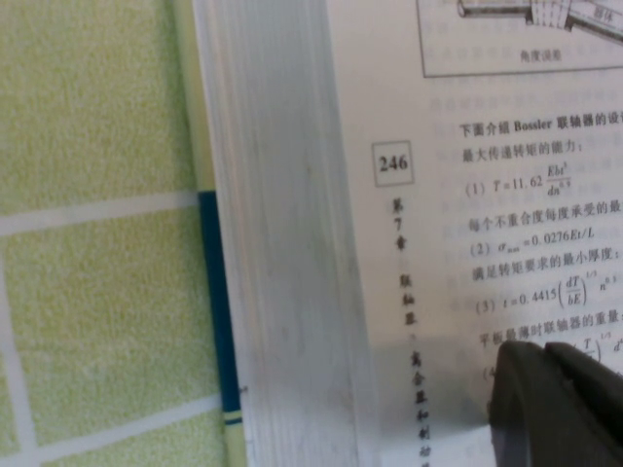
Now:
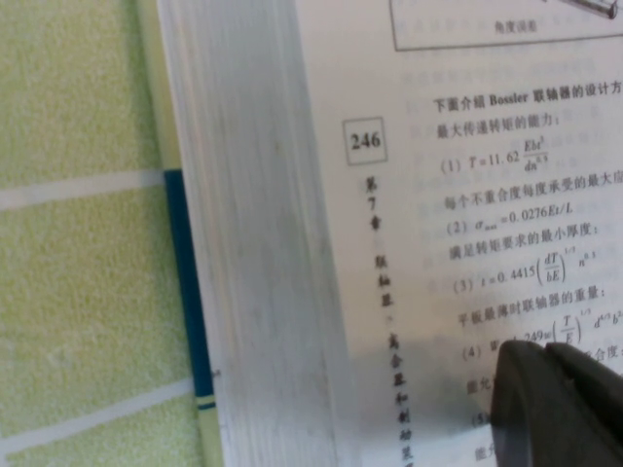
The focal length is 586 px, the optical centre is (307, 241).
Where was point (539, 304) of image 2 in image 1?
[560, 326]
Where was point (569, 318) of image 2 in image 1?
[590, 341]
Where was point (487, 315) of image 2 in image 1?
[508, 336]
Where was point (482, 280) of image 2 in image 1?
[504, 301]
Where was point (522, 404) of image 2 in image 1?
on the gripper
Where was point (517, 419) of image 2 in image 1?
on the gripper
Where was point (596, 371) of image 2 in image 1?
on the gripper
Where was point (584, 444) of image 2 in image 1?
on the gripper
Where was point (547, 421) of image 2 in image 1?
on the gripper
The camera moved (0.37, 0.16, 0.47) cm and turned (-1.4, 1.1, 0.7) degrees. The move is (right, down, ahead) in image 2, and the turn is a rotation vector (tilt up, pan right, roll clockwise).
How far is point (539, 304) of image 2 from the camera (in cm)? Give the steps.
Same point in image 1: (560, 326)
Lens distortion: small
Corrected for the turn = (560, 326) rotated by (1.4, -1.1, -0.7) degrees = (547, 308)
Disparity in x = 547 - 539 = 8 px, too small to triangulate
Depth: about 13.4 cm
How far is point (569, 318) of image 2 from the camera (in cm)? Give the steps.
Same point in image 1: (590, 341)
Lens distortion: small
Corrected for the turn = (590, 341) rotated by (1.4, -1.1, -0.7) degrees = (576, 322)
Disparity in x = 576 - 569 = 7 px, too small to triangulate
Depth: about 13.7 cm
